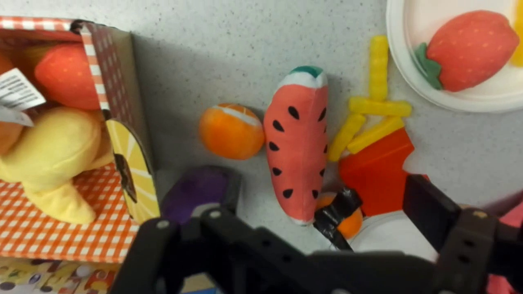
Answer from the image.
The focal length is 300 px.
Question: For a grab at the centre of this view, which way would the grab be too far relative to the strawberry at (474, 49), left or right?
Answer: Left.

Question: If the orange at (232, 131) tows the strawberry at (474, 49) behind it, which way is the pair heading in the image, left or right?
Answer: Left.

